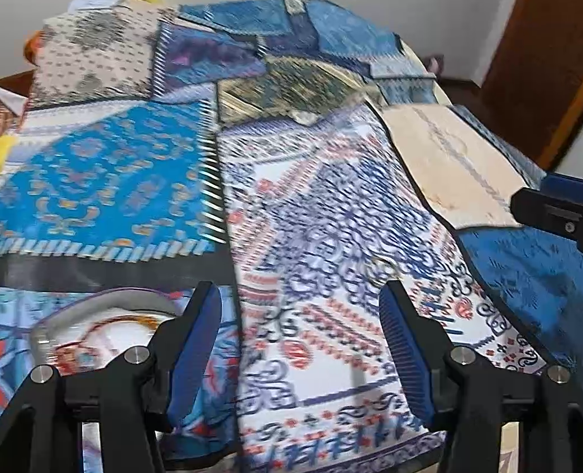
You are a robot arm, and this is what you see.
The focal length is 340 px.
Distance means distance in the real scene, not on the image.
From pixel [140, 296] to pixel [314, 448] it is 0.13 m.
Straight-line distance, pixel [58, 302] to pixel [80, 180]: 0.12 m.
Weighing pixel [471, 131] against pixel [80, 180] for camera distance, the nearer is pixel [80, 180].
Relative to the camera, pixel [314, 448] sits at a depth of 0.13 m.
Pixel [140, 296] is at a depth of 0.19 m.
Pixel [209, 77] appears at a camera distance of 0.55 m.
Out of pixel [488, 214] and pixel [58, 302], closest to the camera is pixel [58, 302].
